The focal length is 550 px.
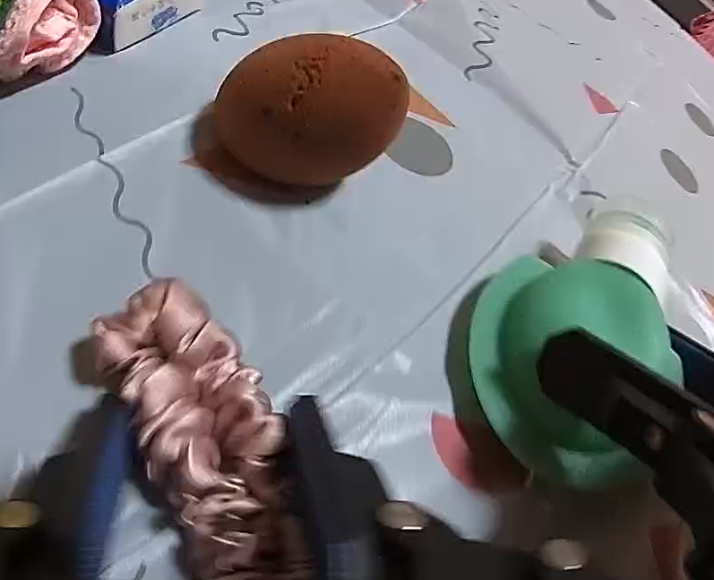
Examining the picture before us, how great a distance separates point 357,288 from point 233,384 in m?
0.057

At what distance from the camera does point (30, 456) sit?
0.104m

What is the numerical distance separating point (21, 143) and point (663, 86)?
39.9cm

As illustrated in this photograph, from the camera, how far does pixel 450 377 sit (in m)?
0.154

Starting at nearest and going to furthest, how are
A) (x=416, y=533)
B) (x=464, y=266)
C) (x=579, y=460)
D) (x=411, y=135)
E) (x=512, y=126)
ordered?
1. (x=416, y=533)
2. (x=579, y=460)
3. (x=464, y=266)
4. (x=411, y=135)
5. (x=512, y=126)

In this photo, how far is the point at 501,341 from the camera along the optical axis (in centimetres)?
15.2

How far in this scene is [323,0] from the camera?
0.242 m

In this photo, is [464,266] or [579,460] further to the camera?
[464,266]

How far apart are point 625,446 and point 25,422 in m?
0.139

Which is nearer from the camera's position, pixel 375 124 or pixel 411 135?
pixel 375 124

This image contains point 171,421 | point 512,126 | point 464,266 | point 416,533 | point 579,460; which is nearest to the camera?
point 416,533

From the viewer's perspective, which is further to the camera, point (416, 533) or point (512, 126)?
point (512, 126)

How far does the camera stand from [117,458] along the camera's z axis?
0.094 meters

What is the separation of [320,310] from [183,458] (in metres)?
0.061

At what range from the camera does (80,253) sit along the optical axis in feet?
0.443

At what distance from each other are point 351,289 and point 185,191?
5.8 cm

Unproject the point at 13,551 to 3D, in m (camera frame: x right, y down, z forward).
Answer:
(-0.046, 0.039, 0.061)

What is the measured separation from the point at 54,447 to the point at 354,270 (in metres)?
0.096

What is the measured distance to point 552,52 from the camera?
0.949 ft

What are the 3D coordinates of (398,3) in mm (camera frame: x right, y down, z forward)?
(29, -146, 258)

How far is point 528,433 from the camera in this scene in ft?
0.464

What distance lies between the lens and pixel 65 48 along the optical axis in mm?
157

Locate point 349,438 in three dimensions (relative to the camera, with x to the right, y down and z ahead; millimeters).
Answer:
(-1, 37, 135)
